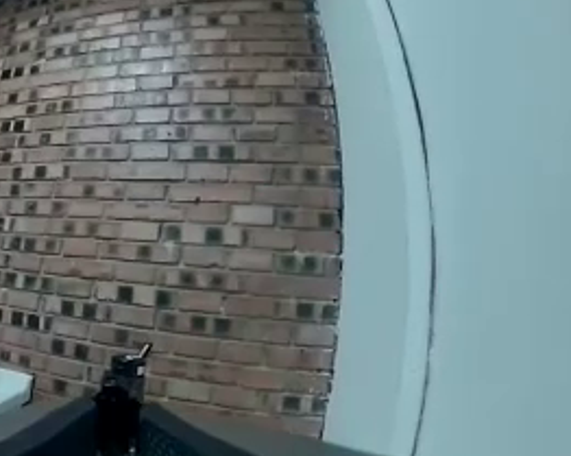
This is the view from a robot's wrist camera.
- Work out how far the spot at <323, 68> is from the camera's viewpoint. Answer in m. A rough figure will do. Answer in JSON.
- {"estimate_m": 1.06}
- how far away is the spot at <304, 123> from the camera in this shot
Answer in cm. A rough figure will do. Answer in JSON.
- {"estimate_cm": 100}
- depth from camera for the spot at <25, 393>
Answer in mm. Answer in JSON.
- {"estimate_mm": 665}
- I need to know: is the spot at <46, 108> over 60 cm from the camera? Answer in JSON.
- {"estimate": true}
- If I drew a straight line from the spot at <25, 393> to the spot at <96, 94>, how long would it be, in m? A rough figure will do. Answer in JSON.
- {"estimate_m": 0.99}
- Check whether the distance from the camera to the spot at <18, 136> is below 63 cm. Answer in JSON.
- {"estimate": false}
